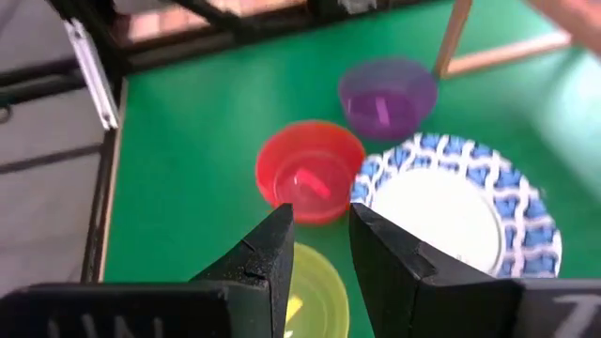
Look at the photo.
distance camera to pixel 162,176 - 15.4 inches
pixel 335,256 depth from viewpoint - 12.4 inches
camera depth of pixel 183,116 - 17.4 inches
